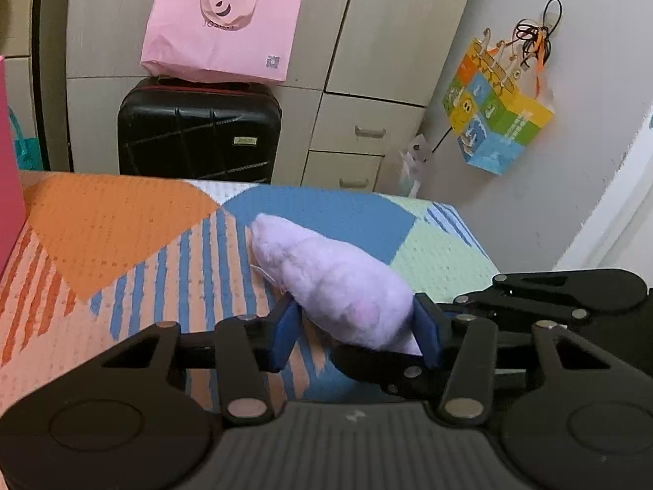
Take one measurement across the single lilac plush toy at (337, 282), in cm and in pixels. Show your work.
Physical size: about 3.7 cm
Edges: (313, 323), (359, 248)
Size in the image = sqrt((359 - 313)^2 + (323 - 248)^2) = 88 px
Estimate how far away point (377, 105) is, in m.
1.062
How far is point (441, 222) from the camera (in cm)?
32.9
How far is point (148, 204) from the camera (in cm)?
23.1
